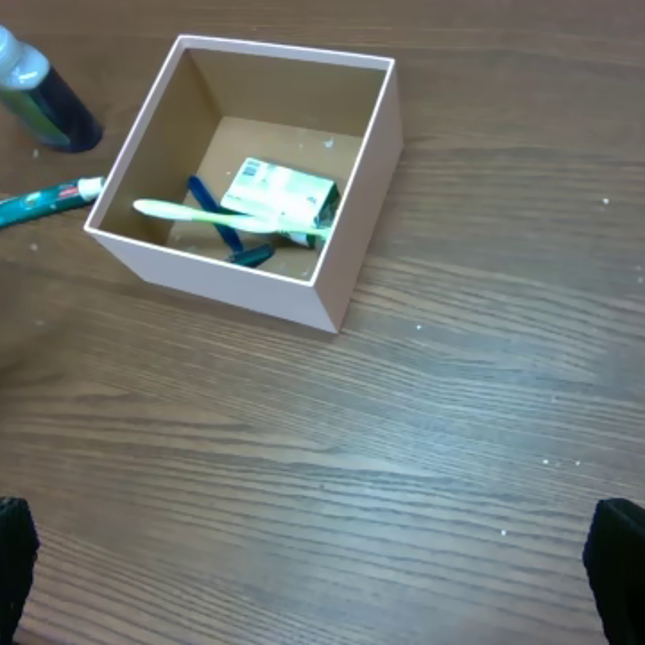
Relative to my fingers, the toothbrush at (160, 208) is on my left.
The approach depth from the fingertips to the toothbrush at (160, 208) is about 0.395 meters.
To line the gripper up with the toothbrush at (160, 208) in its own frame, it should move 0.118 meters to the left and 0.043 meters down.
